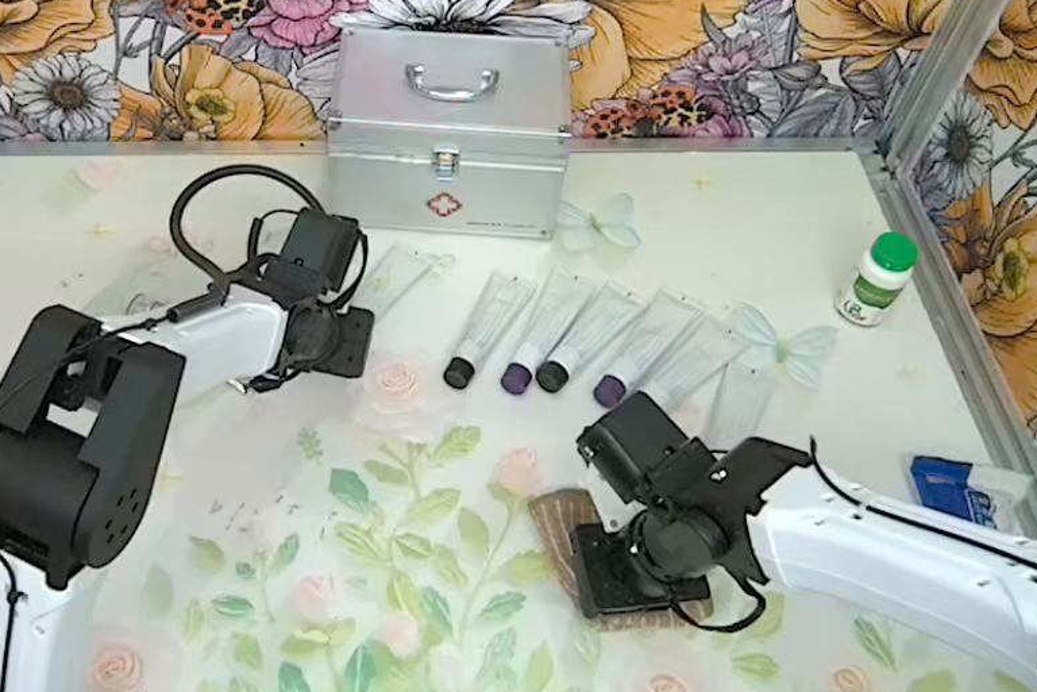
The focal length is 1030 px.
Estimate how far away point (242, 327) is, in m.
0.710
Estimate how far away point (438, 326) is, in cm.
107.3
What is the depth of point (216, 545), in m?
0.919
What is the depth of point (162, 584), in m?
0.897
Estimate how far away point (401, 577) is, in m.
0.901
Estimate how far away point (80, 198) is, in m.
1.207
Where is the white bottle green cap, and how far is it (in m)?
(868, 296), 1.034 m
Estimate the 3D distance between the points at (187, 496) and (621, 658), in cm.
40.9
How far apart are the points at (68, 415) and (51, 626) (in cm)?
11.9
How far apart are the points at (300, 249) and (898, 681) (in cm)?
61.0
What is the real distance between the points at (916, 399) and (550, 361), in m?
0.366
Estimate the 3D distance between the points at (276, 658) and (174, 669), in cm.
8.4
